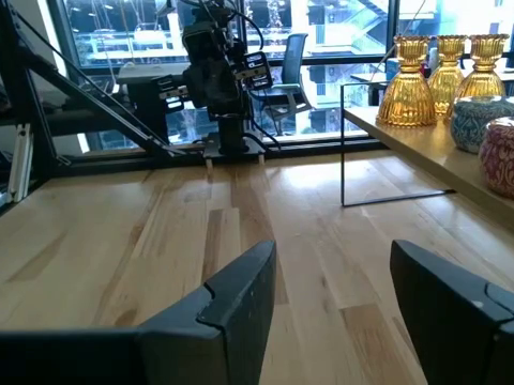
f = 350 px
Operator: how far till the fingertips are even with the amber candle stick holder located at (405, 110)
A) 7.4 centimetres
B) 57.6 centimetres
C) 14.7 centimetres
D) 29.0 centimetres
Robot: D
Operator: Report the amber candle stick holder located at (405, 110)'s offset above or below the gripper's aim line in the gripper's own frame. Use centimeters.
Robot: Up: 0.8 centimetres
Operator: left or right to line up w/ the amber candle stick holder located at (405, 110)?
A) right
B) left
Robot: A
